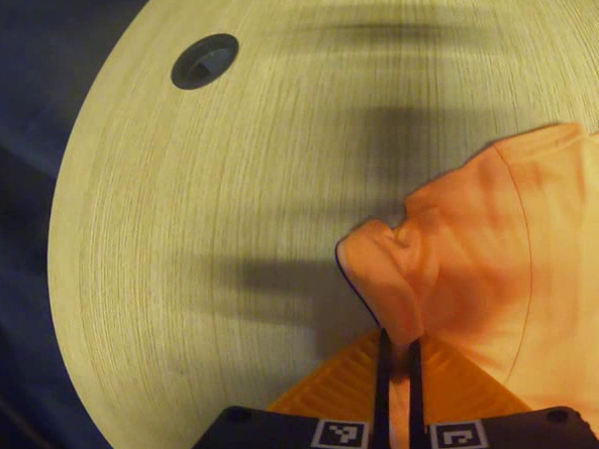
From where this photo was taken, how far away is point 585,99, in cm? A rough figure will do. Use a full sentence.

From the lens, point 585,99 is about 12 cm away.

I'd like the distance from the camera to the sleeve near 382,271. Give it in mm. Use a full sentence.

Along the camera's viewing axis, the sleeve near 382,271 is 138 mm out.

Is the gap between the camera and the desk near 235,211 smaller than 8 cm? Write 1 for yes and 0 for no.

0

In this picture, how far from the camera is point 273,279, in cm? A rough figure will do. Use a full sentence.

The range from the camera to point 273,279 is 16 cm.

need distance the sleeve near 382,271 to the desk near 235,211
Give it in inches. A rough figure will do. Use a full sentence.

The vector from the sleeve near 382,271 to the desk near 235,211 has a length of 3 in.

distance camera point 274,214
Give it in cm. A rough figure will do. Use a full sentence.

The depth of point 274,214 is 16 cm.

